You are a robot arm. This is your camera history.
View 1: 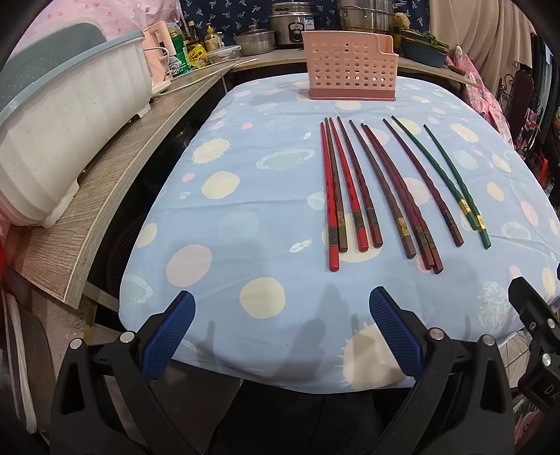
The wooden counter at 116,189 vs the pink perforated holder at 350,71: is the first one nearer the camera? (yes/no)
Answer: yes
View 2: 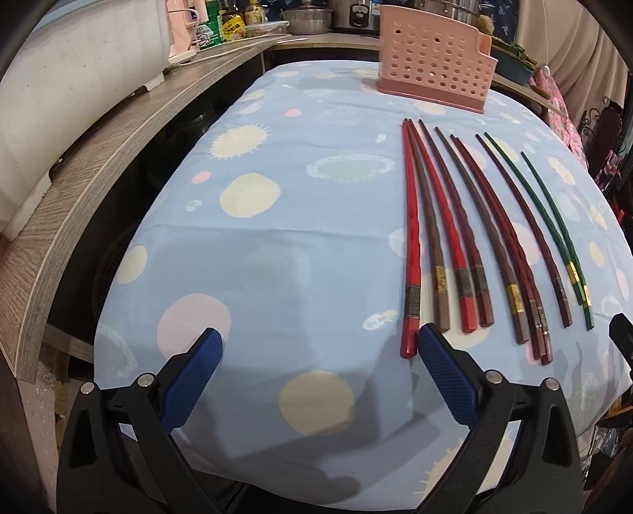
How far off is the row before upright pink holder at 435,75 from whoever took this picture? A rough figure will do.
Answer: Depth: 10 in.
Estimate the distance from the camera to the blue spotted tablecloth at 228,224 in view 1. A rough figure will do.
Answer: 8 in.
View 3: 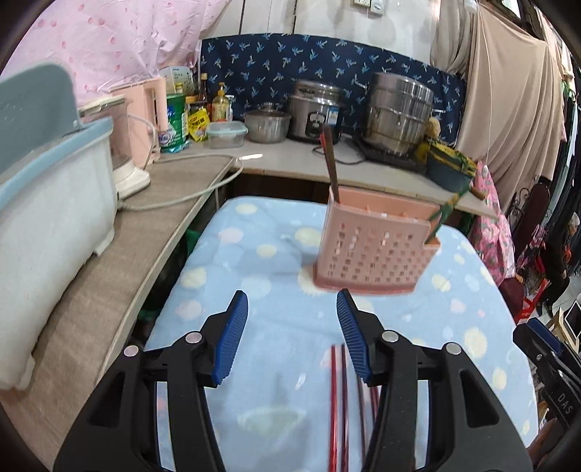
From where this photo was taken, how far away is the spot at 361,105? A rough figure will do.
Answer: It's about 38 in away.
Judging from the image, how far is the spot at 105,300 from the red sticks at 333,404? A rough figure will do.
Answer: I'd say 12 in.
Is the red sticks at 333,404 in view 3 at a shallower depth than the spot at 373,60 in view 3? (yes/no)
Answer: yes
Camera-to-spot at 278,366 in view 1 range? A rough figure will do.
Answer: Looks like 5 in.
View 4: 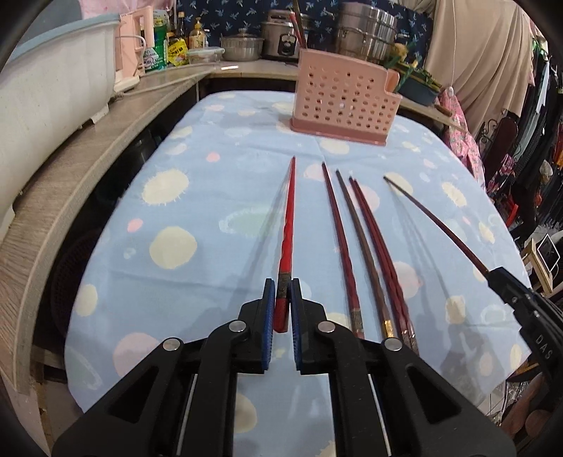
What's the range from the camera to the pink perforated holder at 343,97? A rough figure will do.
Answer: Somewhere near 12 in.
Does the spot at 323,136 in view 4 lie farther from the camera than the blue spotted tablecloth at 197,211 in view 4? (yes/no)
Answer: yes
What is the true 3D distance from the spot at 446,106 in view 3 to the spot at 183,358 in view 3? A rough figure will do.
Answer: Roughly 53 in in a straight line.
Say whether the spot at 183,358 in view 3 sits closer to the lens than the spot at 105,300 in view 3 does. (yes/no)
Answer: yes
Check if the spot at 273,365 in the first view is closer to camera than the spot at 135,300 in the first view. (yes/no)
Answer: yes
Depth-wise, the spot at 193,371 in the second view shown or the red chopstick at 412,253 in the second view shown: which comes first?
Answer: The spot at 193,371 in the second view shown is the nearer one.
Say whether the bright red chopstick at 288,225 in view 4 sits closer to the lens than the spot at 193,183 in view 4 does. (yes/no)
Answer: yes
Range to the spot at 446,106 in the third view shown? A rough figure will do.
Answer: About 32 in.
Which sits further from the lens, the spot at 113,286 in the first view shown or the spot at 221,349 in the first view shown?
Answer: The spot at 113,286 in the first view shown is further.
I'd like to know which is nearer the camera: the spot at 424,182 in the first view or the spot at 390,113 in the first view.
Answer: I'd say the spot at 424,182 in the first view.
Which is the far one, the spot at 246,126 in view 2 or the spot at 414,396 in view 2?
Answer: I think the spot at 246,126 in view 2.
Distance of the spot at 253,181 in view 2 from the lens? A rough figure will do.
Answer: 7 in.
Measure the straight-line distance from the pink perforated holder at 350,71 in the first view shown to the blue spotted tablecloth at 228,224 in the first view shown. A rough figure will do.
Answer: About 14 in.
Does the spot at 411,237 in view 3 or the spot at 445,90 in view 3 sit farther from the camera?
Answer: I'd go with the spot at 445,90 in view 3.
